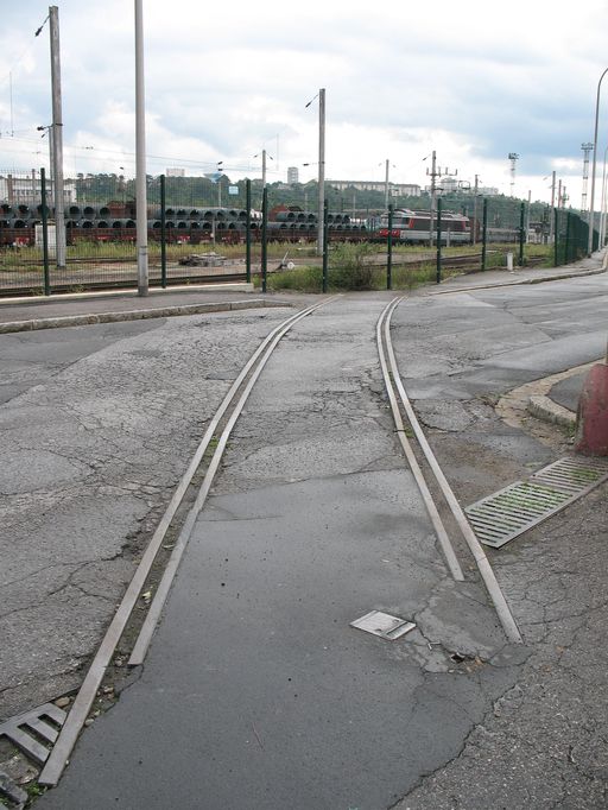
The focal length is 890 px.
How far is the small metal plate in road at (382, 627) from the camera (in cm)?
460.2
